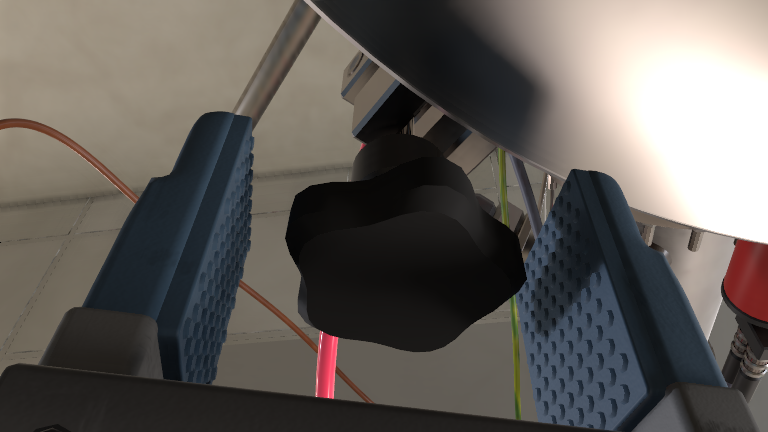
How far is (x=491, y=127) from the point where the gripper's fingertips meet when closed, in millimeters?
28

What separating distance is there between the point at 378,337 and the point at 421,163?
41 millimetres

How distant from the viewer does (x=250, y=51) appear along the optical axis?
219.8cm

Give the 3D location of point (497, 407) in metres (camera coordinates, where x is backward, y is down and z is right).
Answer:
(-1.185, 0.384, 0.227)

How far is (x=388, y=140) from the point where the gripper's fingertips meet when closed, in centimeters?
1.6

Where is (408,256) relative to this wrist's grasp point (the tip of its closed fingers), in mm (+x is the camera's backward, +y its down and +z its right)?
(24, 9, 1)

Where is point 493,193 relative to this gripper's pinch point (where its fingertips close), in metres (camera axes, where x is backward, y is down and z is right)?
(-2.148, -0.085, 0.419)

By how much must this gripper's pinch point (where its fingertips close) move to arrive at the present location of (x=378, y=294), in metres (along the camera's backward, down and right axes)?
(0.016, 0.017, -0.004)

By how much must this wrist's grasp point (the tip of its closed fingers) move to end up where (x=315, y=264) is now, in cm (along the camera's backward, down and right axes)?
(2.1, 1.0, -1.6)

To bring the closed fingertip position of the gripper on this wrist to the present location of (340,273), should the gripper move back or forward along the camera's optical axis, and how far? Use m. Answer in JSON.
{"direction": "back", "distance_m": 0.020}

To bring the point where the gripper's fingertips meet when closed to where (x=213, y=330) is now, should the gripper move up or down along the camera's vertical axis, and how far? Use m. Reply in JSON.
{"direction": "down", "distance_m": 0.021}

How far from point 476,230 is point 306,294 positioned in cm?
3.6

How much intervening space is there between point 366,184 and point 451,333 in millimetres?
38

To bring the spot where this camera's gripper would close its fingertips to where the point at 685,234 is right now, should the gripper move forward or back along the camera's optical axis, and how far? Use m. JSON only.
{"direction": "forward", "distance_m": 0.279}

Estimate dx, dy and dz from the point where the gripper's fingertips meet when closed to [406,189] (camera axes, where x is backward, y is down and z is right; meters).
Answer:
(0.029, -0.003, 0.001)

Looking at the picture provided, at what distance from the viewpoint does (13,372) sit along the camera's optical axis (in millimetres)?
62

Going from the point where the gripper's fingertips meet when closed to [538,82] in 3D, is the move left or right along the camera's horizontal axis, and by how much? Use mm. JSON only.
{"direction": "right", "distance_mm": 29}

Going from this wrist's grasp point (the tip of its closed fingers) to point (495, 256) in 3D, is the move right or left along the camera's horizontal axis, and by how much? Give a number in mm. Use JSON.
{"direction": "right", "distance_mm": 17}

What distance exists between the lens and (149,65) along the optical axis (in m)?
2.242

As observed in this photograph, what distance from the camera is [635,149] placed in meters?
0.136
